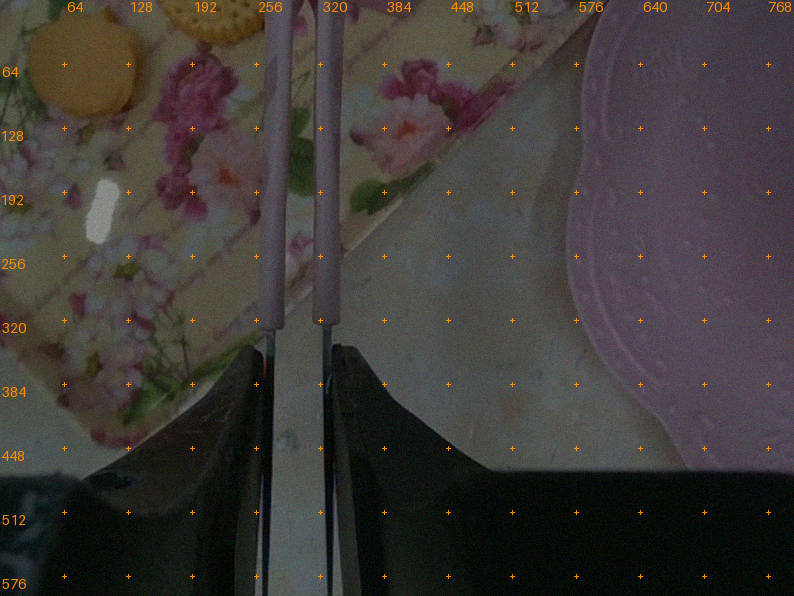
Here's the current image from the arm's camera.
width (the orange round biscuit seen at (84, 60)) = 1.6 inches
